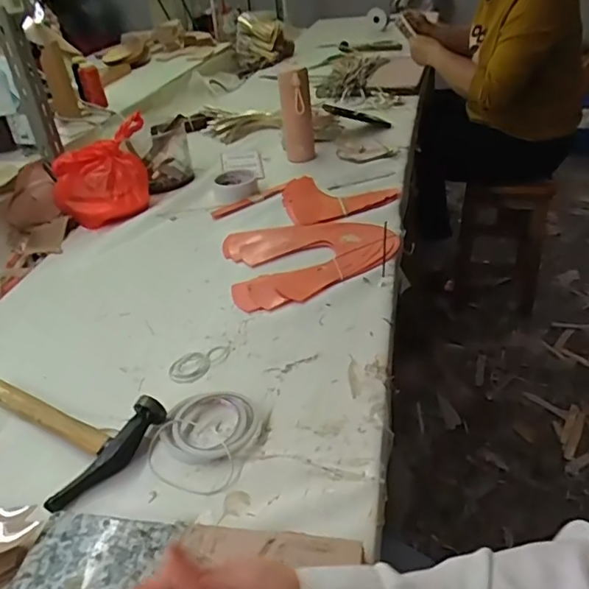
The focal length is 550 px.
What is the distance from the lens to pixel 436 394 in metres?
1.58

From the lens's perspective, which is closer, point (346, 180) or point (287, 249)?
point (287, 249)

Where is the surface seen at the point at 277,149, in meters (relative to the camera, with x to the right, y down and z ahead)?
(-0.040, -0.351, 1.325)

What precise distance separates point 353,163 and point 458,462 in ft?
2.58

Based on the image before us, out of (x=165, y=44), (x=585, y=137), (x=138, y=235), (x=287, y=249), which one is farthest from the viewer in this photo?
(x=585, y=137)

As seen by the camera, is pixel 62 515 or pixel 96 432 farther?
pixel 96 432

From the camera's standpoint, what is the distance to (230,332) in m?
0.74

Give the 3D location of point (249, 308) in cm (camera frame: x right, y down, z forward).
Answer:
(-6.4, 1.9, 77.8)

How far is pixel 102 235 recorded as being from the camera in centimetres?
106.0

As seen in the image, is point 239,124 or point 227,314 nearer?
point 227,314

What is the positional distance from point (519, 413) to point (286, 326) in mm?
1009

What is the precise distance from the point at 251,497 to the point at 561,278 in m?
1.76

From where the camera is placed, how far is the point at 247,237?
3.120ft

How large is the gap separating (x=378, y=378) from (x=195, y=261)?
0.41 metres

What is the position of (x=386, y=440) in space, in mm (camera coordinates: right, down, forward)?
(94, 150, 563)

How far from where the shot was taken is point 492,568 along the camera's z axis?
36.2 centimetres

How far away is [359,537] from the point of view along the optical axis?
0.47 metres

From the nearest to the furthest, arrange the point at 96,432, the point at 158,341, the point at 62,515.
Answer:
the point at 62,515 < the point at 96,432 < the point at 158,341

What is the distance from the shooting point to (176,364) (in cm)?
69.1

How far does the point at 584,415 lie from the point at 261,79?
5.302ft

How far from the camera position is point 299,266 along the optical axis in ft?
2.81

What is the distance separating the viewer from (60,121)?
1385 mm

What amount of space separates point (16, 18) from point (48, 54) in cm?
32.8
